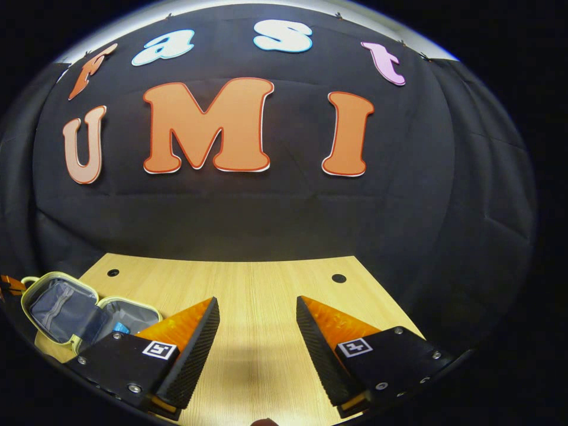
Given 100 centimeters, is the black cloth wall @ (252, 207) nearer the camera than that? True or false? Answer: True.
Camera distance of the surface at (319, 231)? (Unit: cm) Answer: 63.8 centimeters from the camera.
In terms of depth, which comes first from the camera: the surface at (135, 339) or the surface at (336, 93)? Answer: Should be the surface at (135, 339).
